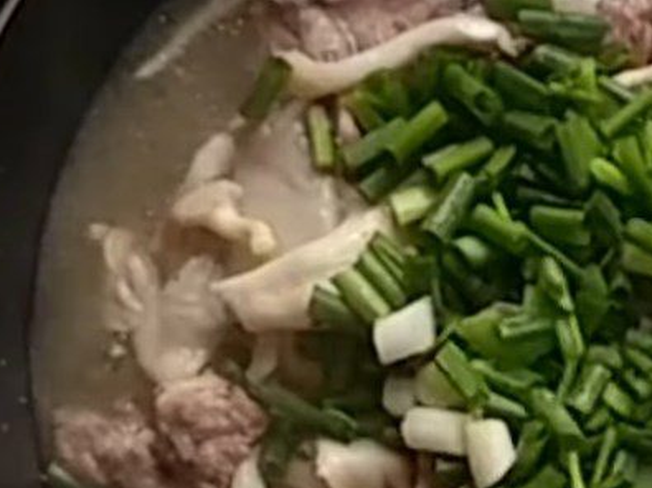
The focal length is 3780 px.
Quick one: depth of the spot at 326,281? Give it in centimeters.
Roughly 74.9cm.
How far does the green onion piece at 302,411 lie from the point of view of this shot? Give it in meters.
0.758m or so.
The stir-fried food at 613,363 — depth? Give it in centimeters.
Maybe 75.1cm.
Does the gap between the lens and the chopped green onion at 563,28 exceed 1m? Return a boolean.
False
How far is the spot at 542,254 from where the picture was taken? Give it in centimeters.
About 75.0cm.
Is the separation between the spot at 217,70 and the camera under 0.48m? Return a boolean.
False
